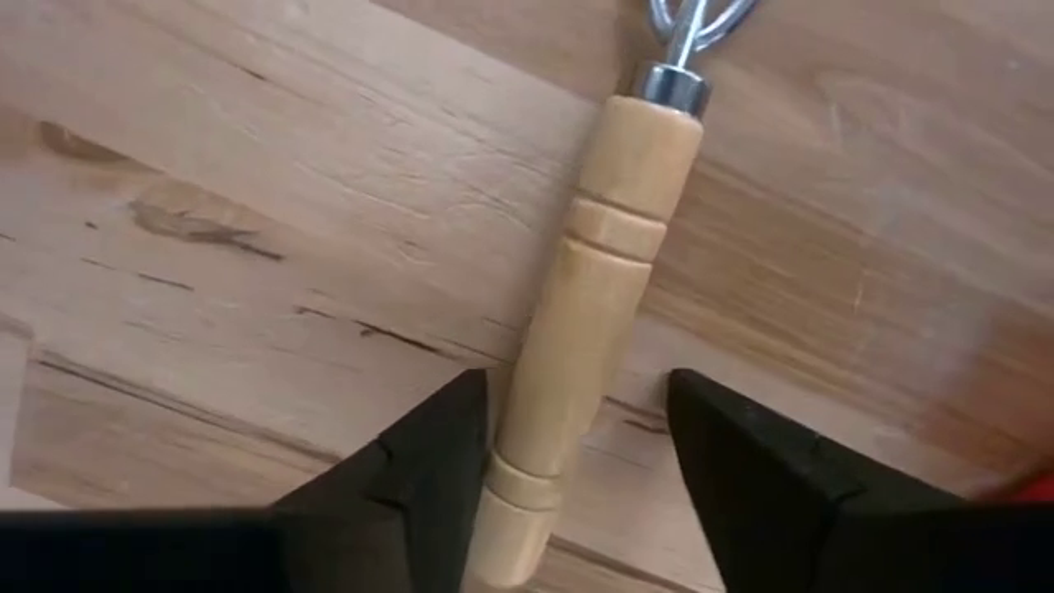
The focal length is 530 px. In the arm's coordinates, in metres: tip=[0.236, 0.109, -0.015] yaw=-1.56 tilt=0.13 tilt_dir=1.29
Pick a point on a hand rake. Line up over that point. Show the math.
Hand rake: at (601, 297)
Where the gripper would land: (587, 385)
Error right in the image: about 0.002 m
Error up in the image: about 0.022 m
Image right, in the arm's axes = (cos(yaw), sin(yaw)) = (cos(-1.56), sin(-1.56)) = (0.011, -1.000)
Image up, in the arm's axes = (-sin(yaw), cos(yaw)) = (1.000, 0.011)
Move = error right * image right + error up * image up = 0.002 * (0.011, -1.000) + 0.022 * (1.000, 0.011) = (0.022, -0.002) m
New position = tip + move = (0.236, 0.109) + (0.022, -0.002) = (0.258, 0.107) m
Distance to move = sqrt(0.022^2 + (-0.002)^2) = 0.022 m
Already lined up (within 0.02 m)? 0.022 >= 0.02, so no
